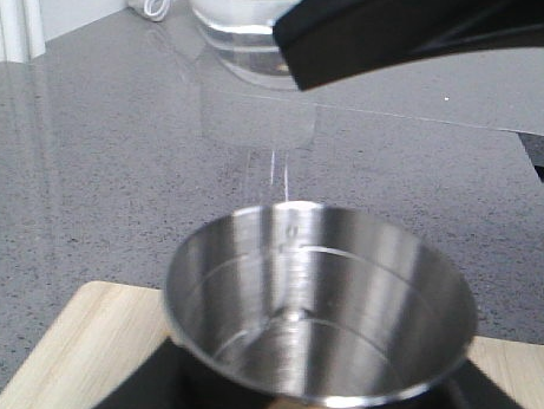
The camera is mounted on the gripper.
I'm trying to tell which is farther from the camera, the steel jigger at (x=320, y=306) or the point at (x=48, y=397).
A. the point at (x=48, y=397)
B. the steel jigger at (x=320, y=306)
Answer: A. the point at (x=48, y=397)
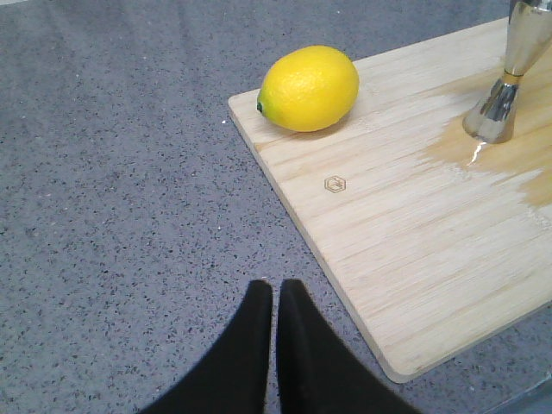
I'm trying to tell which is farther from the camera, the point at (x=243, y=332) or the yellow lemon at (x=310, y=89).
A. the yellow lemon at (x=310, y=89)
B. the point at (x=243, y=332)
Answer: A. the yellow lemon at (x=310, y=89)
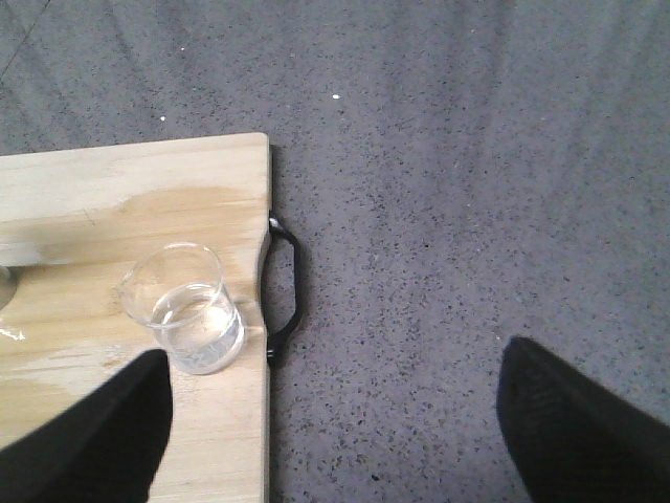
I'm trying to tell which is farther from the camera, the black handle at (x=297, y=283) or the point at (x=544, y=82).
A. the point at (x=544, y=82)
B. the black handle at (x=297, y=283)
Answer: A. the point at (x=544, y=82)
